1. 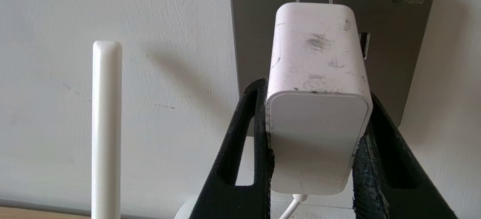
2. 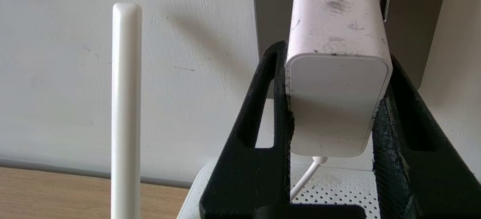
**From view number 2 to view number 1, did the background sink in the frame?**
Yes.

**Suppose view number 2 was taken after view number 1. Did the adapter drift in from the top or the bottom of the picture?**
The bottom.

